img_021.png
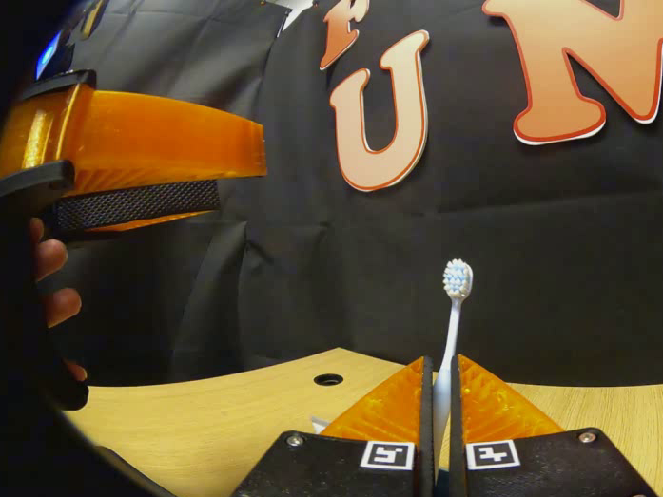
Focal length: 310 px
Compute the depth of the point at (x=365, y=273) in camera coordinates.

Looking through the camera, the point at (x=365, y=273) is about 54.4 centimetres away.

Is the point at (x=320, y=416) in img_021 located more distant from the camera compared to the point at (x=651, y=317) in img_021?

yes

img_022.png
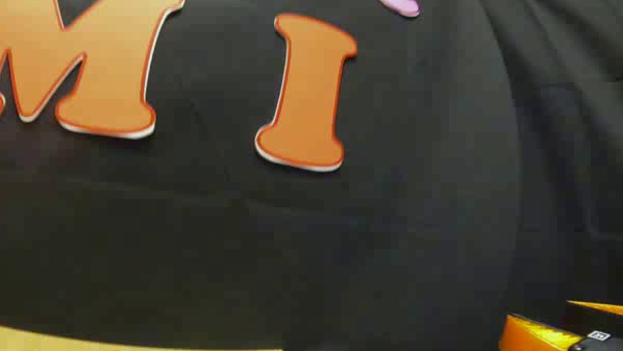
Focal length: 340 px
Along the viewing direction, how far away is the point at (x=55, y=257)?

The distance between the lens and the point at (x=55, y=257) is 40.3 centimetres.

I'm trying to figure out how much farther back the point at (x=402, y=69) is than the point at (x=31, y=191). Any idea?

The depth of the point at (x=402, y=69) minus the depth of the point at (x=31, y=191) comes out to 28.6 centimetres.

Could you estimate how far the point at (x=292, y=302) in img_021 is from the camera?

The camera is separated from the point at (x=292, y=302) in img_021 by 67.7 centimetres.

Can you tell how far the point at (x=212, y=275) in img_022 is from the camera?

The camera is separated from the point at (x=212, y=275) in img_022 by 50.4 centimetres.

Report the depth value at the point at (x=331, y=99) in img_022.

The point at (x=331, y=99) in img_022 sits 59.9 centimetres from the camera.

